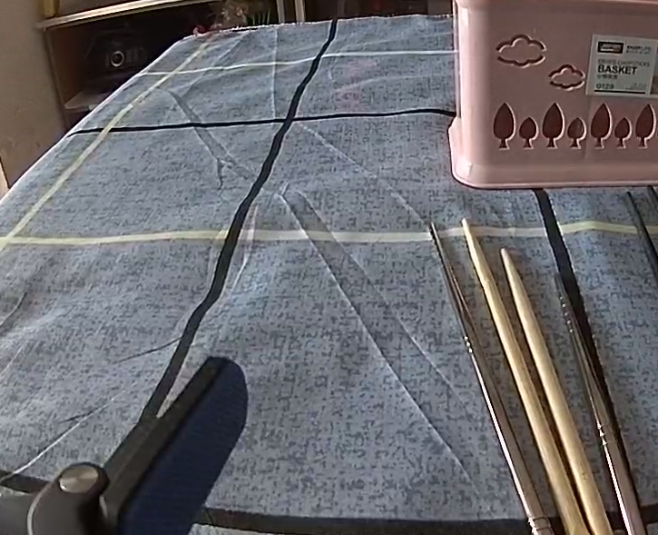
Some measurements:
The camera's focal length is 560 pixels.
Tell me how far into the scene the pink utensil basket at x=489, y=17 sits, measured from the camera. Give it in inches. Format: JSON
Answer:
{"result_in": 9.8}
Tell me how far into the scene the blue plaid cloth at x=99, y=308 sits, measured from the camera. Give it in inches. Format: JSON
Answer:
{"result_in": 10.1}
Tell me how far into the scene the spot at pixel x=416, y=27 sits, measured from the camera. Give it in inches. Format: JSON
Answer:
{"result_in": 22.7}
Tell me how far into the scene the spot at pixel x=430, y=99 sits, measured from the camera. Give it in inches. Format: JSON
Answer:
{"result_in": 16.1}
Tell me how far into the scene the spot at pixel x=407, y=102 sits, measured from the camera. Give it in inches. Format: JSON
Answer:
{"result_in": 16.2}
